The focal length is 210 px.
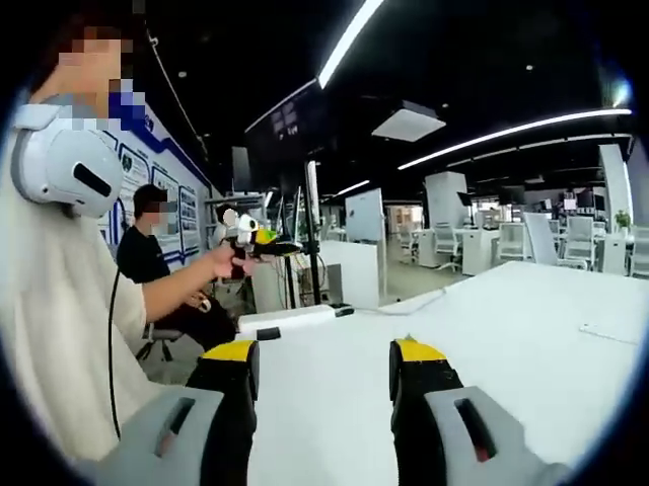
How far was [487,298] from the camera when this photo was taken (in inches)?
17.54

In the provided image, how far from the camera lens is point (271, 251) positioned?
1.449 feet

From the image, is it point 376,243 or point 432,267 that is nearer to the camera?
point 376,243

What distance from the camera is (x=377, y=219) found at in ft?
7.692

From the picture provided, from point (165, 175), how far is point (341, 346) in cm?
305.3

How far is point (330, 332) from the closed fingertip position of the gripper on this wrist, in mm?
303

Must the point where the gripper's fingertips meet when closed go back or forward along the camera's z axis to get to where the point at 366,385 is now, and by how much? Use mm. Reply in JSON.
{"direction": "forward", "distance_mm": 110}

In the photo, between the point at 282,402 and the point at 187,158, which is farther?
the point at 187,158

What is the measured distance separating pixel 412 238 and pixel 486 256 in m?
1.820

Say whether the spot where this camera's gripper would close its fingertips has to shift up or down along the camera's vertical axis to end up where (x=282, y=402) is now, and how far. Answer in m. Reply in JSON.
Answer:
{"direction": "down", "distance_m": 0.140}

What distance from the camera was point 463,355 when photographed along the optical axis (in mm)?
253

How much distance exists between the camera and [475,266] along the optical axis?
9.441ft

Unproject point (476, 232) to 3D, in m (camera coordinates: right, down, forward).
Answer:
(2.448, -0.228, 2.810)

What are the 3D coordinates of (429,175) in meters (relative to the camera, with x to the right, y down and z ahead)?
(2.885, -1.945, 5.125)

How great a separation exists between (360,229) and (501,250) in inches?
90.85

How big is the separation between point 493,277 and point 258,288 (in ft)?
5.520

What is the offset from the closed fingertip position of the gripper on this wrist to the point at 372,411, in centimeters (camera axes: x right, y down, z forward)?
(4.4, 13.4, 5.9)

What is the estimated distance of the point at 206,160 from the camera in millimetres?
3981

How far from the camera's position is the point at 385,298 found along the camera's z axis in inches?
100.74

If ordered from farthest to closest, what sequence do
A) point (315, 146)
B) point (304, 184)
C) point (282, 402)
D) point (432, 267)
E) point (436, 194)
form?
1. point (436, 194)
2. point (432, 267)
3. point (304, 184)
4. point (315, 146)
5. point (282, 402)

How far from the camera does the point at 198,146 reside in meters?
3.174

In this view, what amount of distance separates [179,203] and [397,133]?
3.735m

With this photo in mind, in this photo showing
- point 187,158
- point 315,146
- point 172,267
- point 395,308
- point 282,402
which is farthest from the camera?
point 187,158

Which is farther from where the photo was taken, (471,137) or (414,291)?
(471,137)

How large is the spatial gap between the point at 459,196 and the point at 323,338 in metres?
4.785

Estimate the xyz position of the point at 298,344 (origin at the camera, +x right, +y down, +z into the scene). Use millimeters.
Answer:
(-47, 181, 363)

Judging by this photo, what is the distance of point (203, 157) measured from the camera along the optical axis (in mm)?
3741
